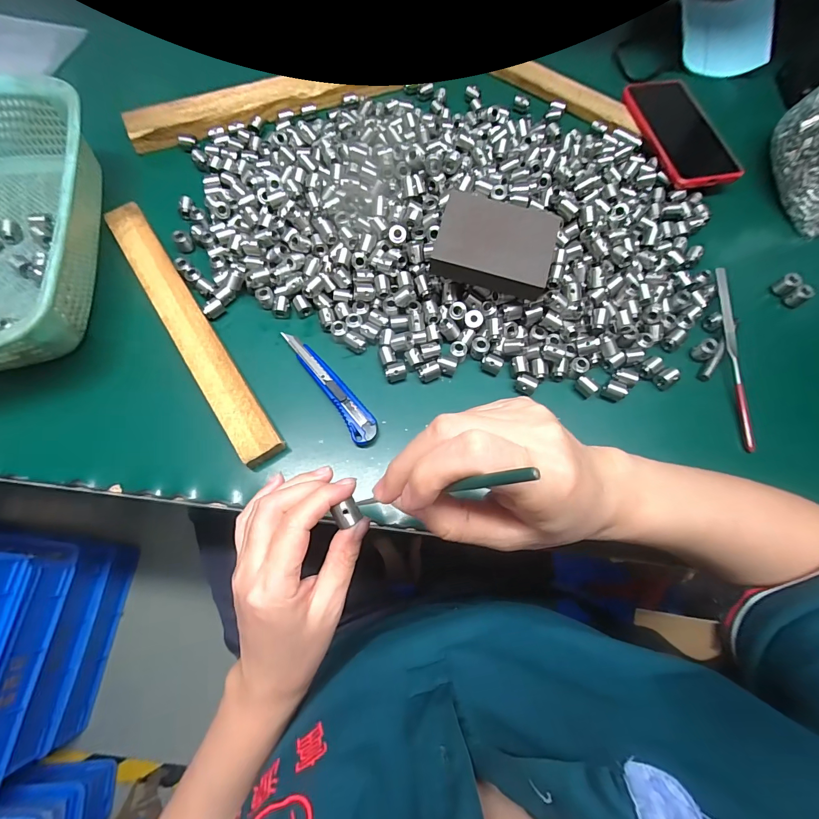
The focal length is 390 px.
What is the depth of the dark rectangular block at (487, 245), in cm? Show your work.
Edge pixels: (439, 229), (553, 260)
Actual size across the line of sight: about 10.3 cm
Size in pixels = sqrt((553 - 439)^2 + (260 - 229)^2) = 118 px
Distance = focal length * actual size / size in pixels = 390 * 10.3 / 118 = 34.0 cm
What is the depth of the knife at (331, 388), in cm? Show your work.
Edge pixels: (290, 334), (366, 446)
Actual size across the line of sight: about 12.3 cm
Size in pixels = sqrt((366 - 290)^2 + (446 - 334)^2) = 135 px
Distance = focal length * actual size / size in pixels = 390 * 12.3 / 135 = 35.5 cm
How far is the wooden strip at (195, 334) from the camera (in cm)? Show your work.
Edge pixels: (116, 208), (267, 460)
Actual size across the line of sight: about 27.8 cm
Size in pixels = sqrt((267 - 116)^2 + (460 - 208)^2) = 294 px
Distance = focal length * actual size / size in pixels = 390 * 27.8 / 294 = 36.9 cm
